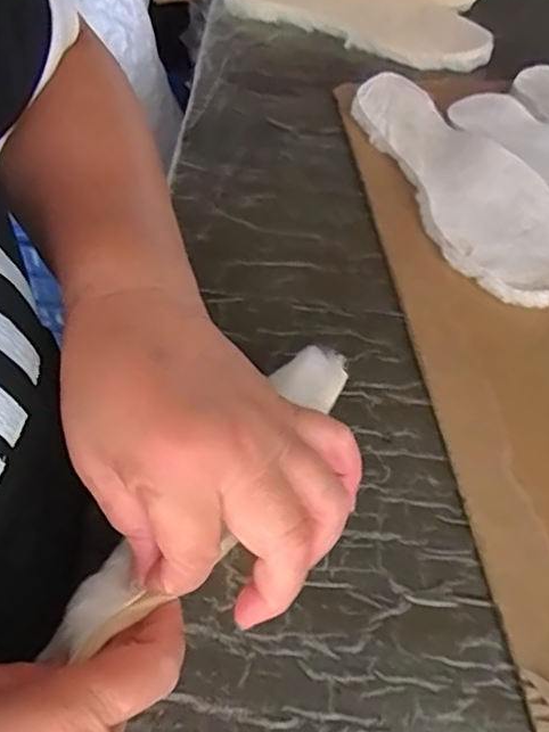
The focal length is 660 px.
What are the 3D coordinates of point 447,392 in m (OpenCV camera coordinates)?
(0.112, 0.017, 0.426)

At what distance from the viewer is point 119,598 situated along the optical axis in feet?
0.842

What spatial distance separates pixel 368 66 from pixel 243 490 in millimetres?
584

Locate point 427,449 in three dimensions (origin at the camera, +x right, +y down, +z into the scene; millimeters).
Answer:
(94, 51, 402)

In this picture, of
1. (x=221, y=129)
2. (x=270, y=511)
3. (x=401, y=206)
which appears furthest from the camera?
(x=221, y=129)

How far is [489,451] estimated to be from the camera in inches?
15.59

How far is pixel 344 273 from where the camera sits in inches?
19.39

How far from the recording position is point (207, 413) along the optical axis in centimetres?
23.5

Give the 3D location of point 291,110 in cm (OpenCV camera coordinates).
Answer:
(1.6, -24.0, 63.0)

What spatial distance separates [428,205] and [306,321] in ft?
0.469

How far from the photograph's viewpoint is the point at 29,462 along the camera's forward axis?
25.7cm

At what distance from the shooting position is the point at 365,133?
58.8 centimetres

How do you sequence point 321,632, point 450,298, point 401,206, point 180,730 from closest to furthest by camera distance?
point 180,730, point 321,632, point 450,298, point 401,206

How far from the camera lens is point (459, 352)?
44.8 centimetres

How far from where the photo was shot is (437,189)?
52.8 centimetres

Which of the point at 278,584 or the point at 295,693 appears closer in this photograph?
the point at 278,584

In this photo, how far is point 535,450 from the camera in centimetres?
39.7

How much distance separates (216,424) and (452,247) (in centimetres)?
31.6

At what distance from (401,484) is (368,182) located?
28.4 centimetres

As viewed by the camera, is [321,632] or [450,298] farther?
[450,298]

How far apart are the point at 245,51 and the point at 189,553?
0.603m

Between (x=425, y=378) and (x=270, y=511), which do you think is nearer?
(x=270, y=511)

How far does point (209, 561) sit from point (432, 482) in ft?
0.622
